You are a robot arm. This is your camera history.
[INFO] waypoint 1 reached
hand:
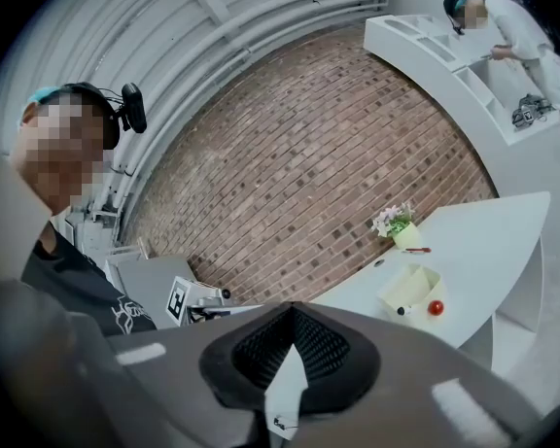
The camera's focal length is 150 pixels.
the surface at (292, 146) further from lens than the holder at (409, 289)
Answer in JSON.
{"result": true}
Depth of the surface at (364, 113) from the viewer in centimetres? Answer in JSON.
{"result_cm": 66.0}
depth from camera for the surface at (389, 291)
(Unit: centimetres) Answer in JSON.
{"result_cm": 26.0}
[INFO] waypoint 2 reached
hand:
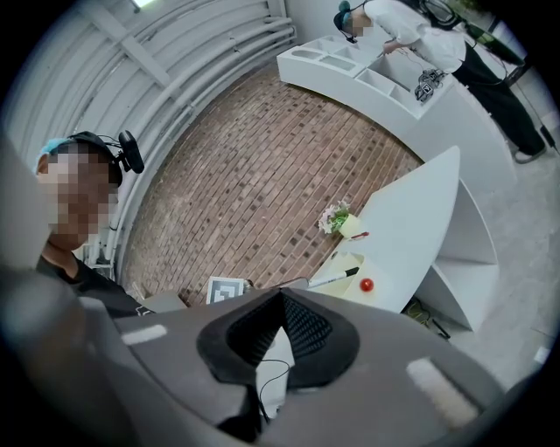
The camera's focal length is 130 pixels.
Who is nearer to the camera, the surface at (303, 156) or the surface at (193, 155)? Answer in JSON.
{"result": "surface at (303, 156)"}
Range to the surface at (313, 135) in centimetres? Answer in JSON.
{"result_cm": 82.3}
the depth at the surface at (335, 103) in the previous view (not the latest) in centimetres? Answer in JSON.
{"result_cm": 70.8}
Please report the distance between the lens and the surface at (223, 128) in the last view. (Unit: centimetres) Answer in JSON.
{"result_cm": 93.1}
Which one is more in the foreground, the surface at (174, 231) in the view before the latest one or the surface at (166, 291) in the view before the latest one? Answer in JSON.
{"result": "surface at (166, 291) in the view before the latest one"}
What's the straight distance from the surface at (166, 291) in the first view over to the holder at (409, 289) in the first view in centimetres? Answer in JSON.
{"result_cm": 106.1}
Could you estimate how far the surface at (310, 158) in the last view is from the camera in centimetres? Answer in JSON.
{"result_cm": 81.4}
